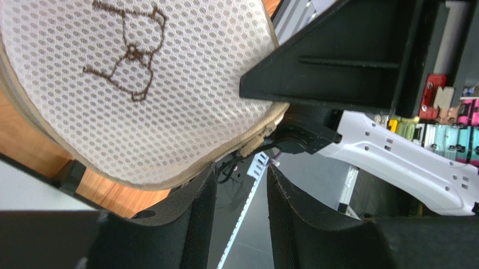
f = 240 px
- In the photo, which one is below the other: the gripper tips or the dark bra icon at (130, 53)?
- the gripper tips
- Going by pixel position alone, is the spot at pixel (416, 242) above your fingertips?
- no
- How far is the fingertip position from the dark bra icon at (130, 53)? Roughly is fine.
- 93 mm
